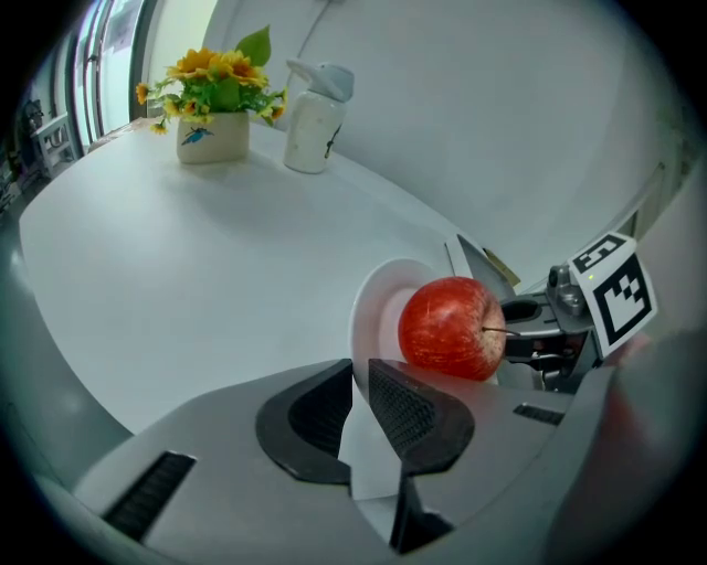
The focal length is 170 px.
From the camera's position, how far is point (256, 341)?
0.103 meters

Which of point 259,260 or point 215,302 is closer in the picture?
point 215,302

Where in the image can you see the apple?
(449, 328)

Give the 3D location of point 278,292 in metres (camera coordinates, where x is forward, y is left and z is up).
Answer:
(0.130, 0.064, -0.010)

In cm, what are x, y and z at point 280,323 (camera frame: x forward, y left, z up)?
(11.8, 5.8, -3.2)

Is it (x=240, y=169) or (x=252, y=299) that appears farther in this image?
(x=240, y=169)

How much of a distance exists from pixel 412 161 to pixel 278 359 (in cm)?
65.3

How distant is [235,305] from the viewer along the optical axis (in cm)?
10.9

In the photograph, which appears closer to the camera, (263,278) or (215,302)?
(215,302)

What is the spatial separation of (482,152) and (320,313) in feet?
2.396

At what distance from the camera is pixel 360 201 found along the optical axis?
0.924 feet

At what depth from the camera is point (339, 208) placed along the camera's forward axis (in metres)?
0.240

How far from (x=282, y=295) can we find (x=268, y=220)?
0.095 m

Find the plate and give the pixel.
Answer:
(376, 305)

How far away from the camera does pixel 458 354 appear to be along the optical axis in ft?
0.375

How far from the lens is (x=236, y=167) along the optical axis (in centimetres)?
19.4

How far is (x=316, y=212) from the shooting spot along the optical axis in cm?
21.0

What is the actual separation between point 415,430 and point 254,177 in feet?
1.038

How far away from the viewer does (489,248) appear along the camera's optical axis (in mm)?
756
